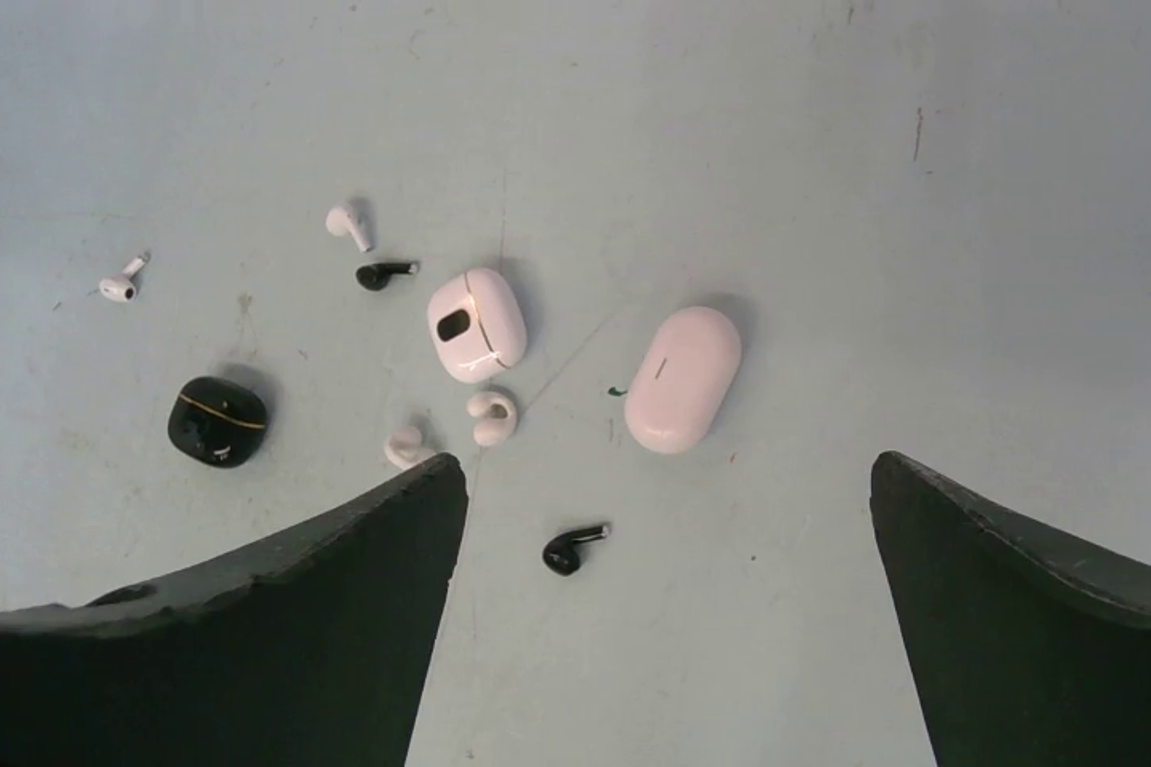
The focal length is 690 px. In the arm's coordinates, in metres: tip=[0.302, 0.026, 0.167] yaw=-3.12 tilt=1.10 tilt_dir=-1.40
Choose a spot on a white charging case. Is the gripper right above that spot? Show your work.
White charging case: at (692, 358)
Going straight down, the gripper lands at: (767, 493)
Offset right in the image ≈ -0.027 m
Offset up in the image ≈ 0.056 m
Image right, in the arm's axes = (cos(yaw), sin(yaw)) = (cos(-3.12), sin(-3.12)) = (-1.000, -0.022)
Image up, in the arm's axes = (-sin(yaw), cos(yaw)) = (0.022, -1.000)
Move = offset right × image right + offset up × image up = -0.027 × (-1.000, -0.022) + 0.056 × (0.022, -1.000) = (0.028, -0.055) m
Goal = tip + move = (0.302, 0.026) + (0.028, -0.055) = (0.330, -0.029) m
Length of the move = √(0.028² + (-0.055)²) = 0.062 m
Lined up (within 0.02 m)? 0.062 ≥ 0.02, so no
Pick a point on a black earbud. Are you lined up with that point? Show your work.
Black earbud: at (560, 552)
Going straight down, the gripper lands at: (767, 493)
Offset right in the image ≈ -0.094 m
Offset up in the image ≈ -0.026 m
Image right, in the arm's axes = (cos(yaw), sin(yaw)) = (cos(-3.12), sin(-3.12)) = (-1.000, -0.022)
Image up, in the arm's axes = (-sin(yaw), cos(yaw)) = (0.022, -1.000)
Move = offset right × image right + offset up × image up = -0.094 × (-1.000, -0.022) + (-0.026) × (0.022, -1.000) = (0.093, 0.028) m
Goal = tip + move = (0.302, 0.026) + (0.093, 0.028) = (0.395, 0.054) m
Length of the move = √(0.093² + 0.028²) = 0.097 m
Lined up (within 0.02 m)? 0.097 ≥ 0.02, so no
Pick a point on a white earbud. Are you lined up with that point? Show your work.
White earbud: at (489, 403)
Going straight down, the gripper lands at: (767, 493)
Offset right in the image ≈ -0.132 m
Offset up in the image ≈ 0.044 m
Image right, in the arm's axes = (cos(yaw), sin(yaw)) = (cos(-3.12), sin(-3.12)) = (-1.000, -0.022)
Image up, in the arm's axes = (-sin(yaw), cos(yaw)) = (0.022, -1.000)
Move = offset right × image right + offset up × image up = -0.132 × (-1.000, -0.022) + 0.044 × (0.022, -1.000) = (0.133, -0.041) m
Goal = tip + move = (0.302, 0.026) + (0.133, -0.041) = (0.435, -0.015) m
Length of the move = √(0.133² + (-0.041)²) = 0.139 m
Lined up (within 0.02 m)? 0.139 ≥ 0.02, so no
